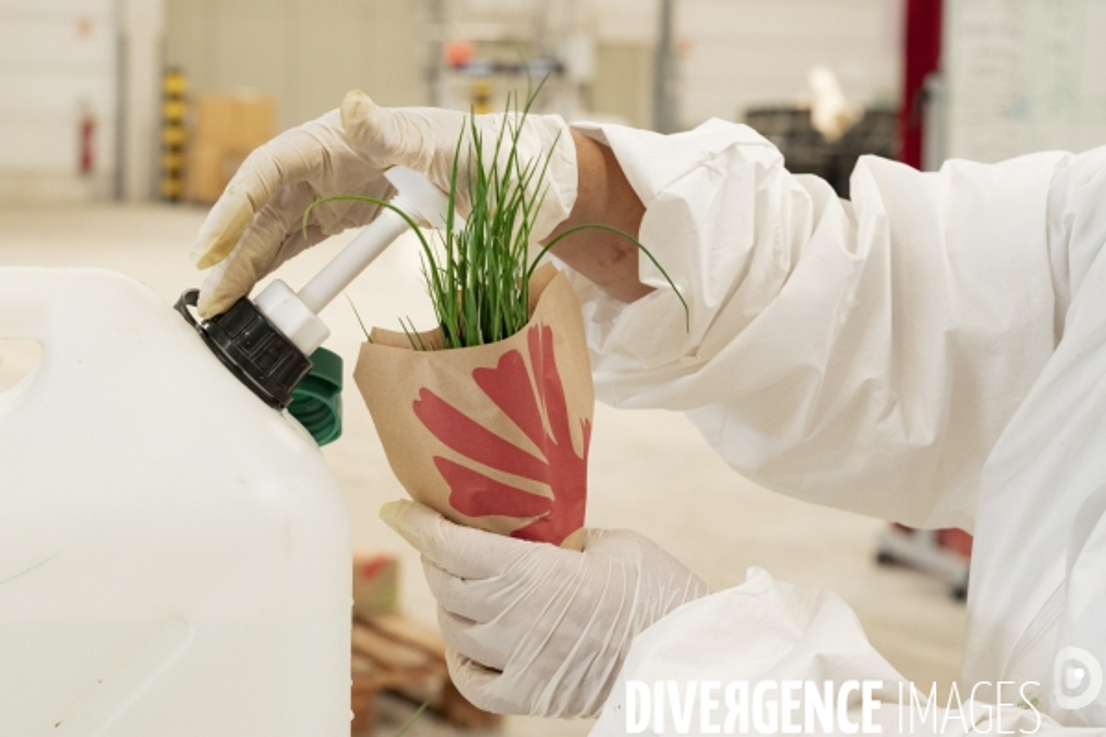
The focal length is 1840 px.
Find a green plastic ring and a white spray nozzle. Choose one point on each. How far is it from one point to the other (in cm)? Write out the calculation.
Green plastic ring: pixel (320, 398), depth ≈ 97.1 cm
White spray nozzle: pixel (353, 259), depth ≈ 93.5 cm
Offset across the image ≈ 7.4 cm
Depth offset = 97.1 - 93.5 = 3.6 cm
Straight-line distance = √(offset across the image² + depth offset²) = √(7.4² + 3.6²) = 8.2 cm
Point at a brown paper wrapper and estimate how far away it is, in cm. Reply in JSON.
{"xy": [493, 418], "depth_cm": 94.1}
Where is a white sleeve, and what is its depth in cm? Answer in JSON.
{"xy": [831, 316], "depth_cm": 112.1}
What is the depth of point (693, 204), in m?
1.069
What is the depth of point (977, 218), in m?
1.148
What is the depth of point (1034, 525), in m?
1.072
